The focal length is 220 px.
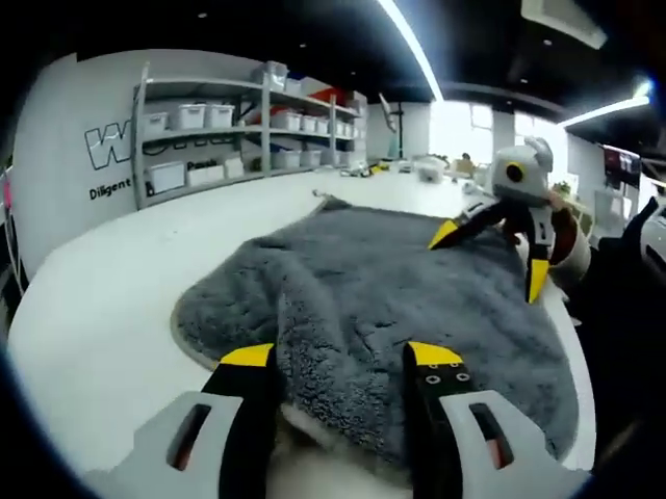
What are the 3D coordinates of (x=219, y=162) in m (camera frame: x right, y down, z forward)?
(-1.541, -1.130, 2.439)

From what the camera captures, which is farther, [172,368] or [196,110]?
[196,110]

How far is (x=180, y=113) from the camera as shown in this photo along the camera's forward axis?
1319mm

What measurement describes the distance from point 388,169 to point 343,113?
305.6 cm

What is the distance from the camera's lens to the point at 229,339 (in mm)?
120

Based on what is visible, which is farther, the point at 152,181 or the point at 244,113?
the point at 244,113

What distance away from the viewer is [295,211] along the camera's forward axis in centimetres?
46.3

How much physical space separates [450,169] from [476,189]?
10.616 feet

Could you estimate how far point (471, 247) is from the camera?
0.766 feet

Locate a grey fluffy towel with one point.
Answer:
(395, 291)

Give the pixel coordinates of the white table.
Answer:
[104, 312]

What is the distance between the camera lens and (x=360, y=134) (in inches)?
180.54

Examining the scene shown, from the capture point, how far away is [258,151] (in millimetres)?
2928

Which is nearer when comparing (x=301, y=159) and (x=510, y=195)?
(x=510, y=195)

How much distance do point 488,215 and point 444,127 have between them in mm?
5797

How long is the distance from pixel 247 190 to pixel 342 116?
4145 mm

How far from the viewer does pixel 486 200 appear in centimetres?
24.3

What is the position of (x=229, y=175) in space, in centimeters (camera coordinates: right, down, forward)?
(-127.7, -87.9, 230.6)

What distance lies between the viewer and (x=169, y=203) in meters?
0.710
